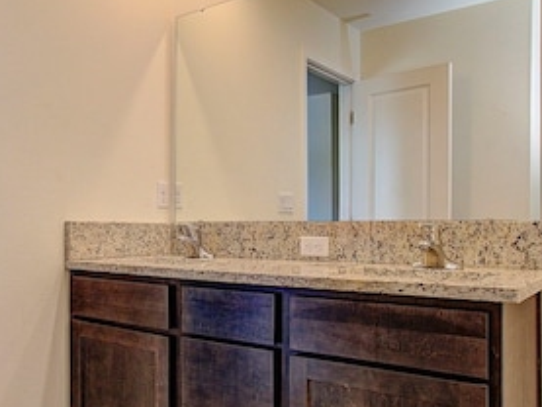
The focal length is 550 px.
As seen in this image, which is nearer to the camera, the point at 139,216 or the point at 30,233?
the point at 30,233

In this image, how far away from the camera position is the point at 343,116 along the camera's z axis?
2080 millimetres

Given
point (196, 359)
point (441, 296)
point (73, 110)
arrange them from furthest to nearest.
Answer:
point (73, 110)
point (196, 359)
point (441, 296)

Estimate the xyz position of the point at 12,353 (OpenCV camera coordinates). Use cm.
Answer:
(-89, 51, 179)

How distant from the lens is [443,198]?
182 centimetres

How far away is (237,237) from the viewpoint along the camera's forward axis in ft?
7.42

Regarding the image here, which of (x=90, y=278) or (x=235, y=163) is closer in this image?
(x=90, y=278)

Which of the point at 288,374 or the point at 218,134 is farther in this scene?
the point at 218,134

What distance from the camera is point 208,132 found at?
2408 mm

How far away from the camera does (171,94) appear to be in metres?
2.47

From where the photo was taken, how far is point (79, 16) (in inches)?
81.6

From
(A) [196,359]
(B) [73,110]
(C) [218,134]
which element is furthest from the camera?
(C) [218,134]

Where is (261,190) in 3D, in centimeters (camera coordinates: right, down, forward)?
(-5, -5, 224)

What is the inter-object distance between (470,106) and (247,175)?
0.90 meters

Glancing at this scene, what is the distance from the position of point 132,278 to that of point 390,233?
2.94ft

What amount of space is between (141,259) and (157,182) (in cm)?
42

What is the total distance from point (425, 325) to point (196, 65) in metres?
1.61

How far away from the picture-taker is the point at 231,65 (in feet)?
7.79

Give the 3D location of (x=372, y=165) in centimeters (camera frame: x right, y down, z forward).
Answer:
(35, -13, 199)

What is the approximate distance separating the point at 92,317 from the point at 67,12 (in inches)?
45.0

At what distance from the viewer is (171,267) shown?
173 centimetres

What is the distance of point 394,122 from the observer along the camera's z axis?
6.43 ft

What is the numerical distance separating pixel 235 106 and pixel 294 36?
15.2 inches
